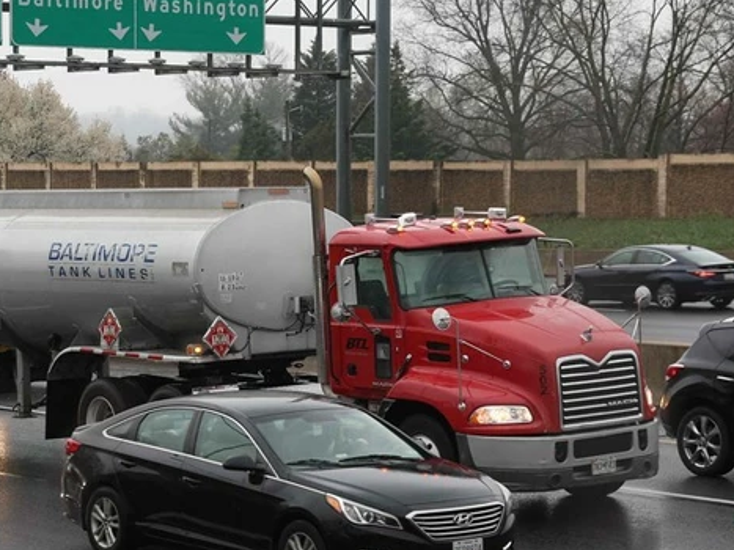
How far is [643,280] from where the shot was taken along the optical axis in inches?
1530

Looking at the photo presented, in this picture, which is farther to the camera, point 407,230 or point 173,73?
point 173,73

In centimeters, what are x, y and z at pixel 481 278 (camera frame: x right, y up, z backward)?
(111, -4, -1716)

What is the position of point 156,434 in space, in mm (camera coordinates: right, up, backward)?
(-1711, -1298, -14164)

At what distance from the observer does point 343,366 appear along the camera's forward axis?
1732 cm

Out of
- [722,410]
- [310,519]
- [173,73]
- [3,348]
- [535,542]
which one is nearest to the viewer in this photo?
[310,519]

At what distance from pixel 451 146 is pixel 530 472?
6147 centimetres

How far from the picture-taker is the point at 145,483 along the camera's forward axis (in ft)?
45.5

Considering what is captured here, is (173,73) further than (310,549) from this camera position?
Yes

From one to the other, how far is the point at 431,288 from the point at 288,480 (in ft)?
14.5

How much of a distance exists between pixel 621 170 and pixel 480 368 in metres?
44.1

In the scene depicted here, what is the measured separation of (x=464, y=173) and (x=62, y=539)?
4847 centimetres

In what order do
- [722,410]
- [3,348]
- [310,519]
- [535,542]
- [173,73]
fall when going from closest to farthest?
[310,519] < [535,542] < [722,410] < [3,348] < [173,73]

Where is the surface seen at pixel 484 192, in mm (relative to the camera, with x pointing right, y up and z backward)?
(4143, 2906, -62500)

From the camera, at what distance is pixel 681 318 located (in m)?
36.4

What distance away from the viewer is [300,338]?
1875 cm

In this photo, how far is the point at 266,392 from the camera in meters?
14.8

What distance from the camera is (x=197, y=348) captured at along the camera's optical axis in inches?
722

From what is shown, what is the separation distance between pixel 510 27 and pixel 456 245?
57959mm

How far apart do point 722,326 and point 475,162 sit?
4513 centimetres

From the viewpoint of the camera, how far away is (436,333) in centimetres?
1648

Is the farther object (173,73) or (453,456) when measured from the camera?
(173,73)

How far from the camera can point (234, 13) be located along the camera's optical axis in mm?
33343
